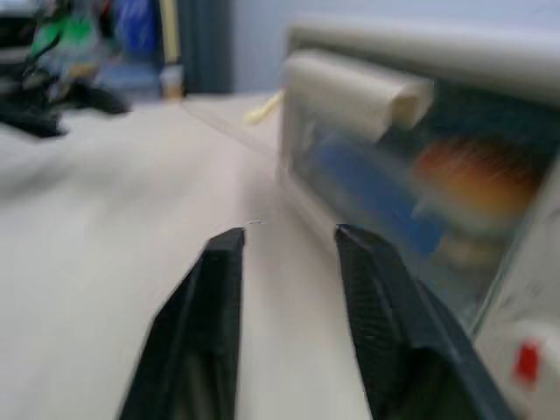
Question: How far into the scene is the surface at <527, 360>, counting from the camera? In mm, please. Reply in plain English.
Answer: Close to 142mm.

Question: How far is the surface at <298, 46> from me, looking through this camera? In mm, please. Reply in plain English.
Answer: It's about 301mm away.

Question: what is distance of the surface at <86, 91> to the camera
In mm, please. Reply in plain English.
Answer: The depth is 350mm.

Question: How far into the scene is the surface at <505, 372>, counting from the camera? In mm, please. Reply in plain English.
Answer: Looks like 154mm.

